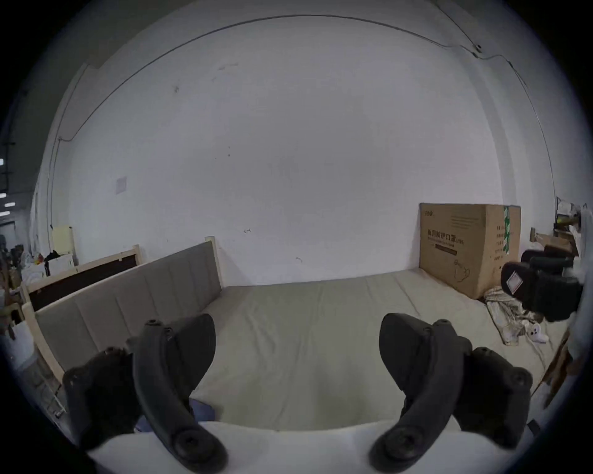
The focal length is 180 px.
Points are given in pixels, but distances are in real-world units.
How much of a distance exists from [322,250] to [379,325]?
62.5 cm

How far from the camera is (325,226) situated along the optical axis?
1.125 meters

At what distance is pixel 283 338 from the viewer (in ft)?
2.035

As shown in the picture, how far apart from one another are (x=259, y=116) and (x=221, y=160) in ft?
1.334

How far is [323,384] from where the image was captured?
1.254 feet

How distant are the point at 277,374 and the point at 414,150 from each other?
153.4cm

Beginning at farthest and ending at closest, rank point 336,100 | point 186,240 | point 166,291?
1. point 186,240
2. point 336,100
3. point 166,291

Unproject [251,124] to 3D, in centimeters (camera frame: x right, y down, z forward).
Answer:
(-31.2, -78.8, 103.0)

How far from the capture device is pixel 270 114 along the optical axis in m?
1.015

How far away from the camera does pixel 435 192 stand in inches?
40.87

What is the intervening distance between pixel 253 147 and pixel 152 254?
1.232 m

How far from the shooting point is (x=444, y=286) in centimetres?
76.6

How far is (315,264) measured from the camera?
3.815 feet

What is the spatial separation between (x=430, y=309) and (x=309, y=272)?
77.5cm

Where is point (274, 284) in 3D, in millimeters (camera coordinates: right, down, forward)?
(-153, 322, 1175)

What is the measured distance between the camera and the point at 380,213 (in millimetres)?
1102

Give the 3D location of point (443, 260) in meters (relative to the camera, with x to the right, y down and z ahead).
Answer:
(0.924, 0.144, 0.844)

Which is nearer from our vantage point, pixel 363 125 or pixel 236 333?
pixel 236 333

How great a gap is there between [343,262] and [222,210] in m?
0.901

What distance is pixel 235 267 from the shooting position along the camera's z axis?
118.3cm

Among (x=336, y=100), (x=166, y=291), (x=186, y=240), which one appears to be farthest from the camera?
(x=186, y=240)

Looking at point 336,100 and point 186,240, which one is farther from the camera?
point 186,240

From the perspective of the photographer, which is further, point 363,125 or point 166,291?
point 363,125
